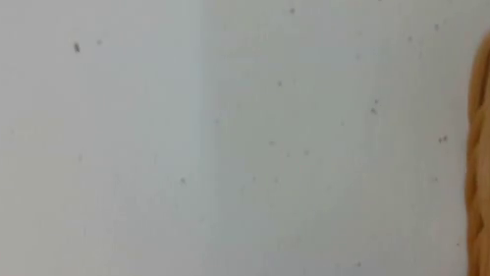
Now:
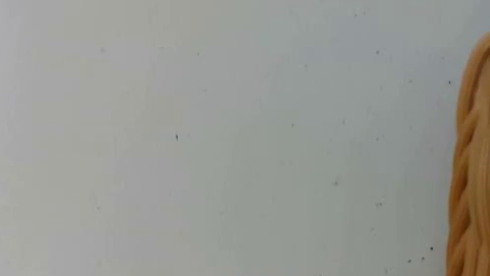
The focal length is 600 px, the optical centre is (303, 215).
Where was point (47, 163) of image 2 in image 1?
out of view
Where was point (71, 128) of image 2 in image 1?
out of view
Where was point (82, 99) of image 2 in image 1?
out of view
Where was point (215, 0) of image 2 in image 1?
out of view
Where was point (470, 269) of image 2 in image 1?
moved
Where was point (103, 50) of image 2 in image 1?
out of view
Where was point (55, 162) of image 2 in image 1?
out of view
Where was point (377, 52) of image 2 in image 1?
out of view
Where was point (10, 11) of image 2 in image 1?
out of view
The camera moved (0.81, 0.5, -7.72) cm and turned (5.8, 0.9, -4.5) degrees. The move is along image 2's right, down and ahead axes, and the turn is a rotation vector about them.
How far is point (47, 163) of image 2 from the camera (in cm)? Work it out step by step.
Match in image 1: out of view, so can't triangulate
Depth by eye ≈ 16.2 cm
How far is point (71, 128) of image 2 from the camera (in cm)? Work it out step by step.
Match in image 1: out of view, so can't triangulate
Depth by eye ≈ 16.3 cm
